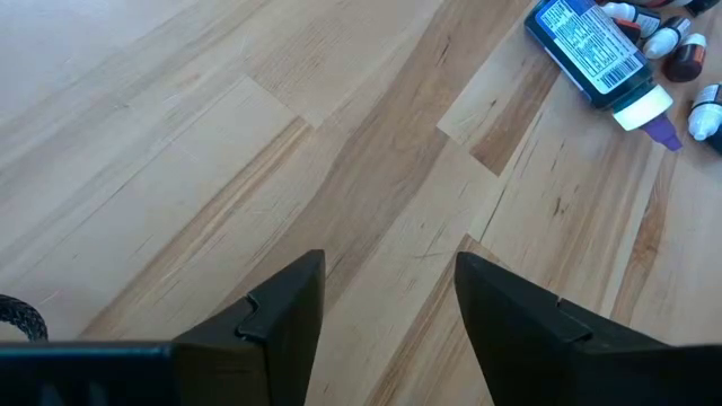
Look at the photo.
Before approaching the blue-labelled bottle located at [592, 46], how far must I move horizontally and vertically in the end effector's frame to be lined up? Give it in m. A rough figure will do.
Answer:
right 0.13 m; up 0.07 m
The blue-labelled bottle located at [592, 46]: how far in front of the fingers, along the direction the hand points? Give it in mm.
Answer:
138 mm
